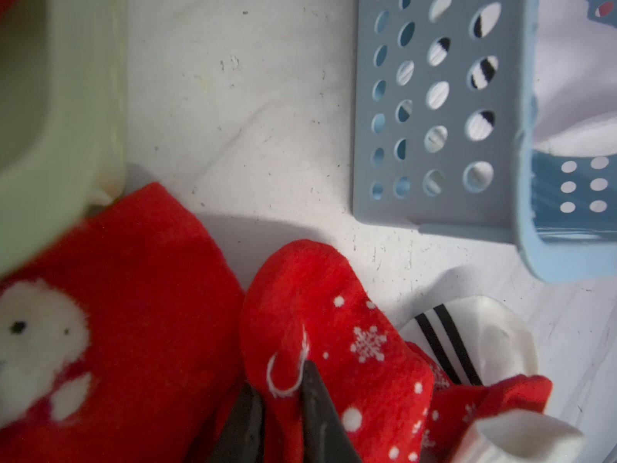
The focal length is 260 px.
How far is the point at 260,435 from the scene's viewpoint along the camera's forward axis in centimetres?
6.4

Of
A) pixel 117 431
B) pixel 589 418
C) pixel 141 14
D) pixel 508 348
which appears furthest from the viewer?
pixel 589 418

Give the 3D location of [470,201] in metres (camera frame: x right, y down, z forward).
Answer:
(0.050, -0.009, 0.086)

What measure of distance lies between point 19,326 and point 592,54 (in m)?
0.263

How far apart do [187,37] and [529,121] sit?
12.5 cm

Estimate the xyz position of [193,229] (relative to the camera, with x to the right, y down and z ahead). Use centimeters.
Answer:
(-4.5, -0.1, 9.8)

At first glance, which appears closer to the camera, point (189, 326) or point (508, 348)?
point (189, 326)

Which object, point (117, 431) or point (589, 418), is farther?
point (589, 418)

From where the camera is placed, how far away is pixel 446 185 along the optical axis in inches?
3.69

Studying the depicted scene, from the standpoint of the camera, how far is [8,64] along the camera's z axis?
77 mm

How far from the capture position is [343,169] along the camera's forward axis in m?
0.147

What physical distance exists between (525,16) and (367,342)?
107mm

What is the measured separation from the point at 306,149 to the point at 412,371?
105 mm

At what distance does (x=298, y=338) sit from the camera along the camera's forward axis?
9.1 cm

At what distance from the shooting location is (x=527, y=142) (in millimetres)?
71

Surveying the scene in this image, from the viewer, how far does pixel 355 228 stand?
152 millimetres

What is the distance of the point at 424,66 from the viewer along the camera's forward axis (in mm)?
103
